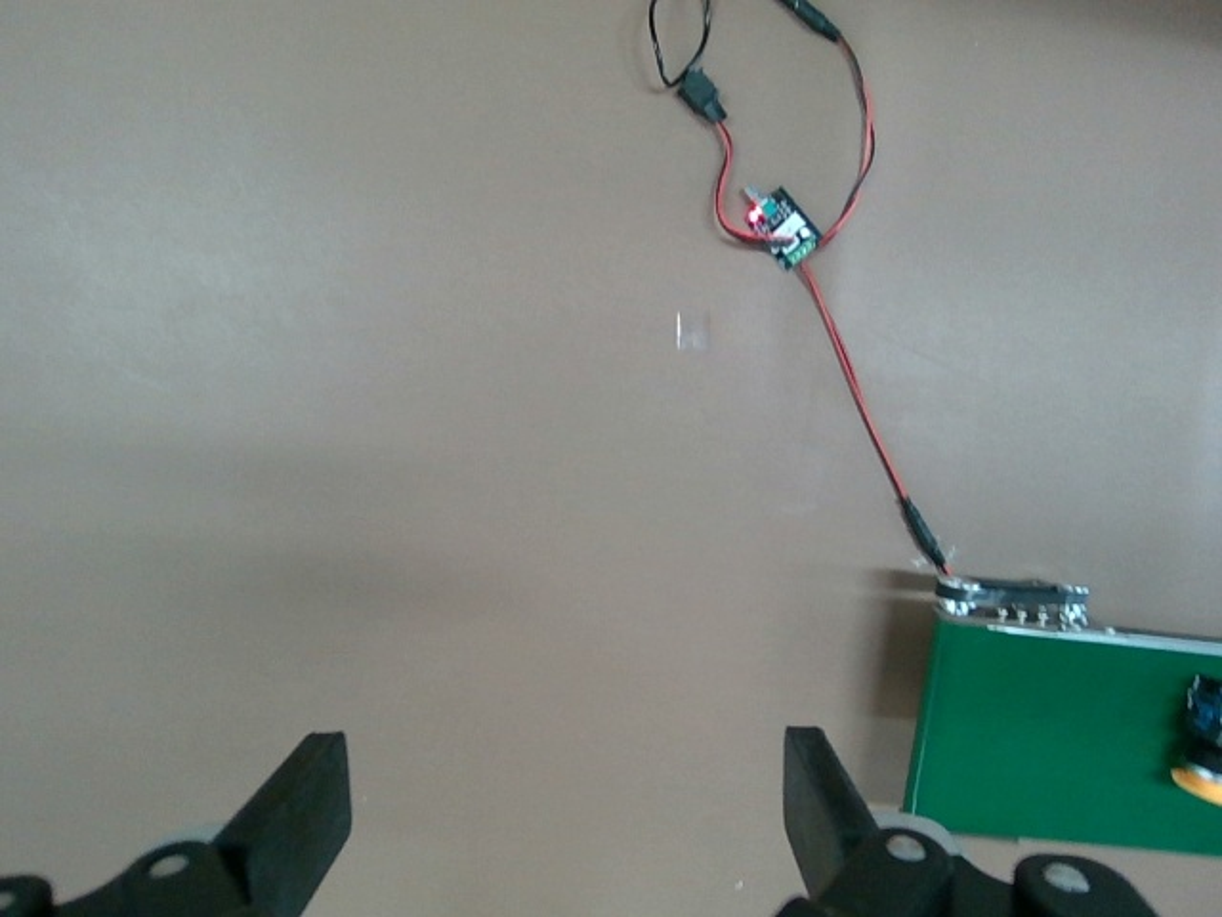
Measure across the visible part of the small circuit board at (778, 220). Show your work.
Physical size ≈ 6.3 cm
Opposite edges: (752, 187), (806, 256)
Apparent size = √((806 - 752)² + (256 - 187)²) = 88 px
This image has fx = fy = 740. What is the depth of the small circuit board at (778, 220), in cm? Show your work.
Distance = focal length · physical size / apparent size = 740 · 6.3 / 88 = 53.0 cm
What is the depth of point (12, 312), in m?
0.52
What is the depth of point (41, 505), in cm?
54.0
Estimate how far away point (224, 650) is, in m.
0.56
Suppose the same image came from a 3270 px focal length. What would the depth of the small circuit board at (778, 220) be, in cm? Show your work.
Distance = focal length · physical size / apparent size = 3270 · 6.3 / 88 = 234.1 cm
